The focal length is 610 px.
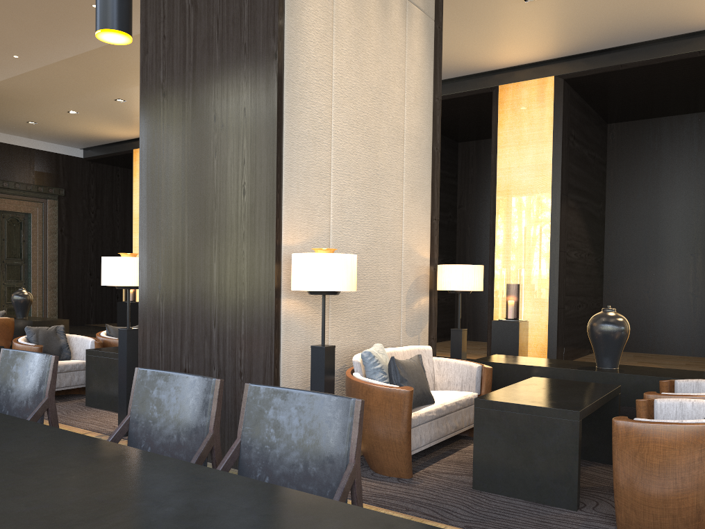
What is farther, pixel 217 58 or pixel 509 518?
pixel 217 58

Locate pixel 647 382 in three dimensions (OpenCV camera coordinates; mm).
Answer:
(2135, 854, 4400)

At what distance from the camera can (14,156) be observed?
14.2m

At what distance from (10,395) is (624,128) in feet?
36.1

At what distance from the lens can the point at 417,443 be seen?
149 inches

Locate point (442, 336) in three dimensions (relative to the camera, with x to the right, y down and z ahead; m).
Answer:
(1.82, 1.47, 12.40)

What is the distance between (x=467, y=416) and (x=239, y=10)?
3099 mm

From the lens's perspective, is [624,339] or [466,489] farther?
[624,339]

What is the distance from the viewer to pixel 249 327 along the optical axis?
145 inches

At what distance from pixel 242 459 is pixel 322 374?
1.53 metres

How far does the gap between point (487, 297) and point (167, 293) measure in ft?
30.5

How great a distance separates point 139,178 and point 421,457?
2.71 metres

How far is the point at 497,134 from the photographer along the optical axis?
9449 millimetres

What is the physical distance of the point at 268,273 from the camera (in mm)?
3618

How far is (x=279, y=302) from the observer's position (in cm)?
366

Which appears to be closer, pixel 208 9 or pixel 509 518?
pixel 509 518

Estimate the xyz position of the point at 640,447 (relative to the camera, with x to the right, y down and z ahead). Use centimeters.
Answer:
(129, 82, 270)

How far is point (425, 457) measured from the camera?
13.2 ft

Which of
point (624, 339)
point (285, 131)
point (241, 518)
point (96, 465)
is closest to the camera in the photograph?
point (241, 518)

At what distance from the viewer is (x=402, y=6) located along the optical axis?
16.0 ft

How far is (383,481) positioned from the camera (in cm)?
352

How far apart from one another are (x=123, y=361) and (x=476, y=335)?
362 inches

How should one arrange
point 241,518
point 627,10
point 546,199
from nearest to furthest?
point 241,518 → point 627,10 → point 546,199
